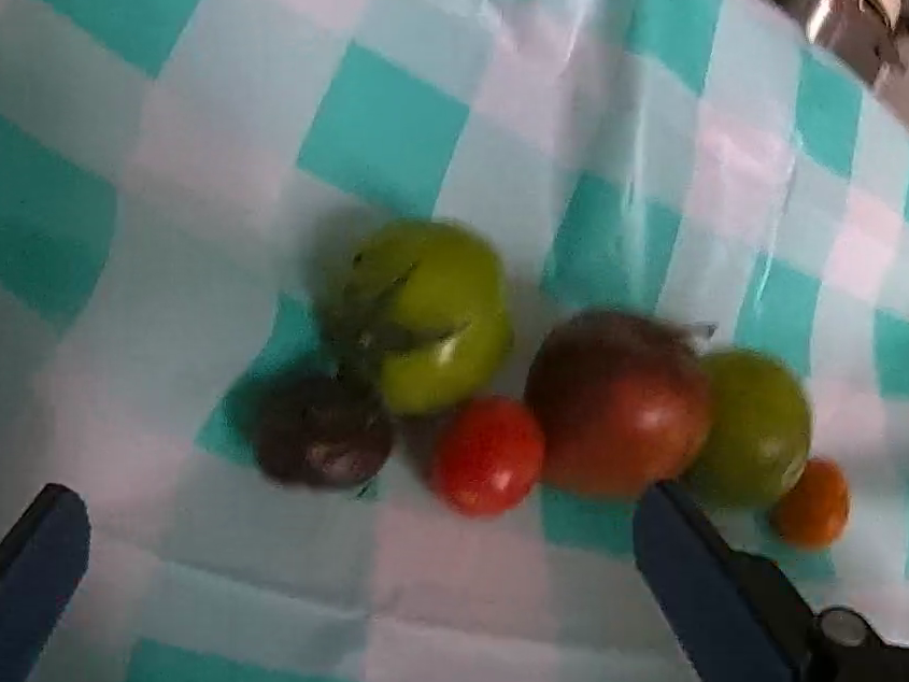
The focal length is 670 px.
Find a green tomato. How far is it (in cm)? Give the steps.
Position in the image: (435, 312)
Edges: (360, 243), (491, 383)
Span in the image = √((491 - 360)² + (383 - 243)²) = 192 px
Actual span ≈ 5.7 cm
Depth = focal length · actual span / span in the image = 670 · 5.7 / 192 = 19.9 cm
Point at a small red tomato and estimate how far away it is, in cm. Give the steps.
Position in the image: (486, 456)
Edges: (470, 516), (506, 397)
Span in the image = √((506 - 470)² + (516 - 397)²) = 124 px
Actual span ≈ 3.6 cm
Depth = focal length · actual span / span in the image = 670 · 3.6 / 124 = 19.5 cm
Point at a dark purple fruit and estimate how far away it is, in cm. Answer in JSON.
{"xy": [320, 429], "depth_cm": 16.7}
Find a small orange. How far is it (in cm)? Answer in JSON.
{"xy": [811, 501], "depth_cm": 22.0}
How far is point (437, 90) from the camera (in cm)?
25.0
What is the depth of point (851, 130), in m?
0.274
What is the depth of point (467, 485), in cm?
17.9
